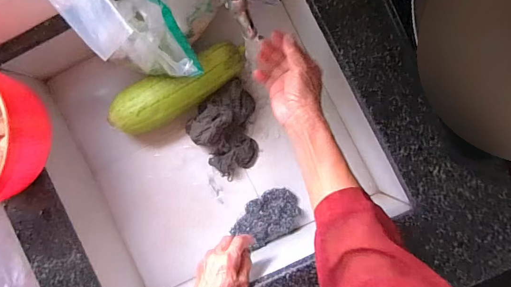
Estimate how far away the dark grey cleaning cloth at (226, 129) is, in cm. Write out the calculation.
Edge pixels: (206, 98), (254, 164)
Actual size ~ 14.5 cm
Size in pixels = sqrt((254 - 206)**2 + (164 - 98)**2) = 82 px
Focal length ~ 350 px
Distance from the camera = focal length * actual size / size in pixels = 350 * 14.5 / 82 = 61.9 cm
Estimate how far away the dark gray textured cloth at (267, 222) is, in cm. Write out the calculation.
Edge pixels: (230, 234), (296, 196)
Actual size ~ 13.9 cm
Size in pixels = sqrt((296 - 230)**2 + (234 - 196)**2) = 76 px
Distance from the camera = focal length * actual size / size in pixels = 350 * 13.9 / 76 = 64.0 cm
